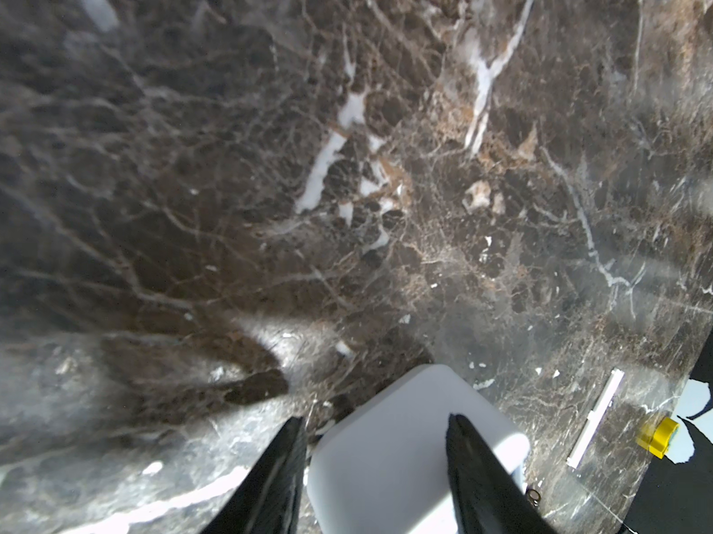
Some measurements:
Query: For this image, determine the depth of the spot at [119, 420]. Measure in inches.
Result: 3.4 in.
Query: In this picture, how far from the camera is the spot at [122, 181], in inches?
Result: 2.8 in.
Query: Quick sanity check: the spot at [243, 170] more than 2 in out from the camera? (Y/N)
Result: Y.
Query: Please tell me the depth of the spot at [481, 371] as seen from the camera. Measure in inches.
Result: 6.5 in.
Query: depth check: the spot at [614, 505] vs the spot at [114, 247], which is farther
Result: The spot at [614, 505].
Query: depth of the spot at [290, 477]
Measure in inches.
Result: 3.3 in.
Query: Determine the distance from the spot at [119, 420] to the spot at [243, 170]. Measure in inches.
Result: 2.8 in.
